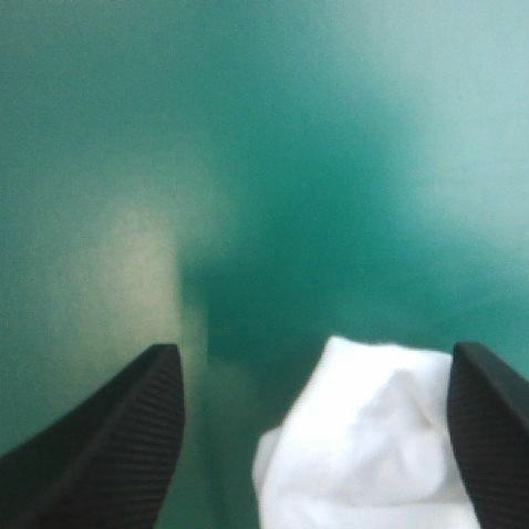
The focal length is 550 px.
fingers -> the white cloth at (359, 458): lateral, vertical, depth? Answer in cm. Leave out the unit. Count right and up and forward as positive.
Answer: 0.8, -1.4, -0.7
